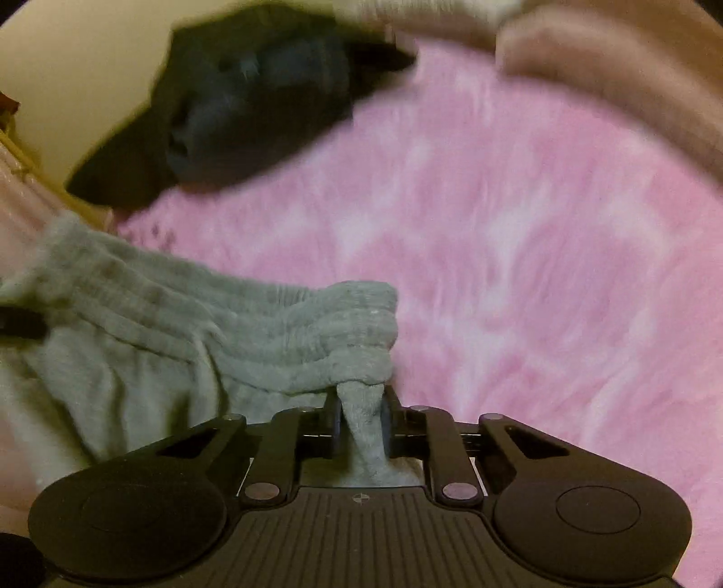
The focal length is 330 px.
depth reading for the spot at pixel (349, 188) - 31.9 cm
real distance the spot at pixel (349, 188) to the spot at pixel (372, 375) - 24.1 cm
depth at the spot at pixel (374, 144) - 34.4 cm
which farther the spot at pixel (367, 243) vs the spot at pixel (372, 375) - the spot at pixel (367, 243)
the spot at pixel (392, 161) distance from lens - 31.9 cm
